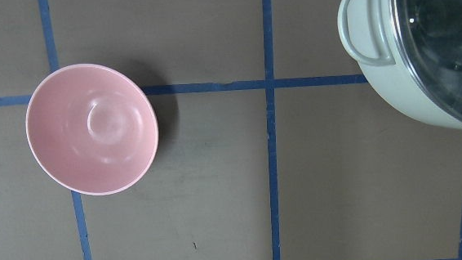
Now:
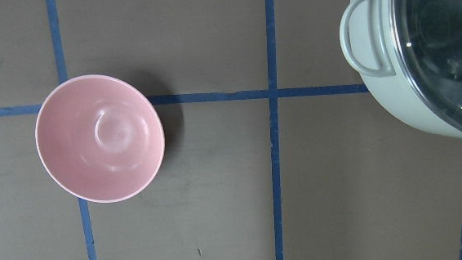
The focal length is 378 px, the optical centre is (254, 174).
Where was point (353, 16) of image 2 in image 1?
[352, 3]
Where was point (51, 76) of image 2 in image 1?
[43, 65]
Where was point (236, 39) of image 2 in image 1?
[231, 28]
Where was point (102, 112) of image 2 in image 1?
[94, 103]
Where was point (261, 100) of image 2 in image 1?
[257, 90]
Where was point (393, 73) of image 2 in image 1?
[393, 63]
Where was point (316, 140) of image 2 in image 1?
[313, 131]
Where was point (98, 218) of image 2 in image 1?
[92, 211]
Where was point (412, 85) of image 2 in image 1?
[412, 74]
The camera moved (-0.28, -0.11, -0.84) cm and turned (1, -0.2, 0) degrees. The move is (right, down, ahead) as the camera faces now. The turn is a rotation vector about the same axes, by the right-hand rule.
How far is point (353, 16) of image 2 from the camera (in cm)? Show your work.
Match in image 1: (352, 3)
Lens distortion: small
With the camera's turn undone = (352, 3) rotated by (-1, 0.2, 0) degrees = (353, 11)
Disparity in y = 11 - 16 = -5 px, too small to triangulate
Estimated depth ≈ 35.3 cm
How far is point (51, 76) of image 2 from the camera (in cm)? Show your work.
Match in image 1: (43, 65)
Lens distortion: small
With the camera's turn undone = (43, 65) rotated by (-1, 0.2, 0) degrees = (46, 72)
Disparity in x = 46 - 51 = -5 px, too small to triangulate
Estimated depth ≈ 43.3 cm
